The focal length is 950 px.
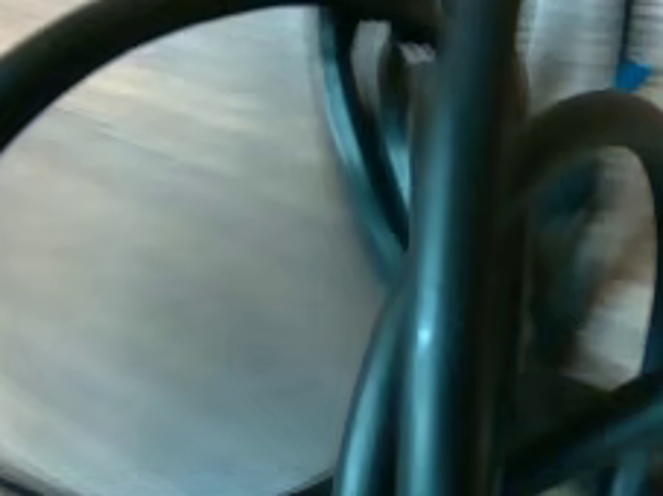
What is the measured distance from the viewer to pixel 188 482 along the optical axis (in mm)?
238

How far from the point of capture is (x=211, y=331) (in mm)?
238

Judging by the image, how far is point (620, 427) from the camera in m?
0.105

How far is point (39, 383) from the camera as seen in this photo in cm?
27.7

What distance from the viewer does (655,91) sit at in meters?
0.175

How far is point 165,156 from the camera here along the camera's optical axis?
0.251m

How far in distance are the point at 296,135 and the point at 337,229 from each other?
0.084 feet

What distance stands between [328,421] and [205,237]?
5.8cm

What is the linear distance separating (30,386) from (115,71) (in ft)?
0.305

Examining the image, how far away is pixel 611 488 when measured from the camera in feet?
0.558

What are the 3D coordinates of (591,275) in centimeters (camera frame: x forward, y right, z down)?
(17.9, 5.0, 0.5)

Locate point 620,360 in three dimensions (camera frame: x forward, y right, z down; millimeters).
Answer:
(174, 55, 21)

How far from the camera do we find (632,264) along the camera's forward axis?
17.5 centimetres

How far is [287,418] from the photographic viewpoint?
0.725 ft

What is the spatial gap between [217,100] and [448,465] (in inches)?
7.29

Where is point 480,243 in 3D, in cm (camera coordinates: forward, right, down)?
(7.0, 1.1, 0.0)

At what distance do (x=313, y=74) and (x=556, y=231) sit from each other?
0.072 meters
